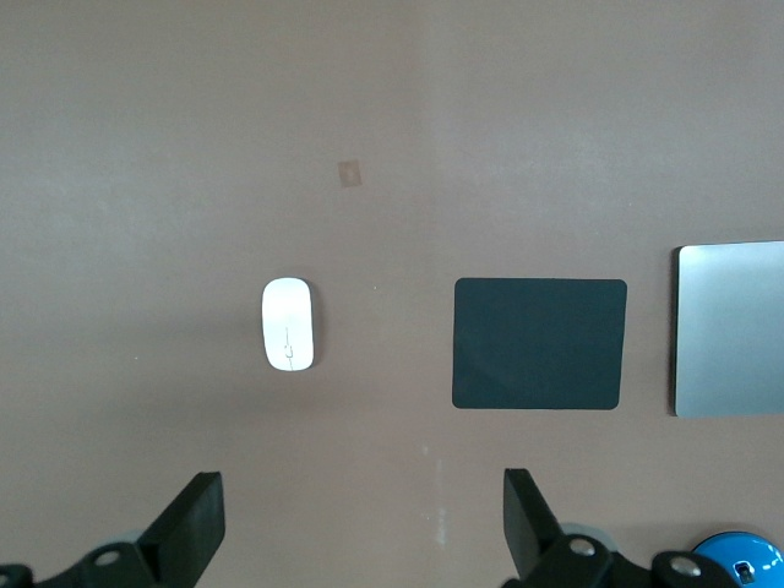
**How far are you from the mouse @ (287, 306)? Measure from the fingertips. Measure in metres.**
0.415 m

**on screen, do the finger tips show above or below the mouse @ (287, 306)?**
below

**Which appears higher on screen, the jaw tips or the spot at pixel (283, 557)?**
the jaw tips

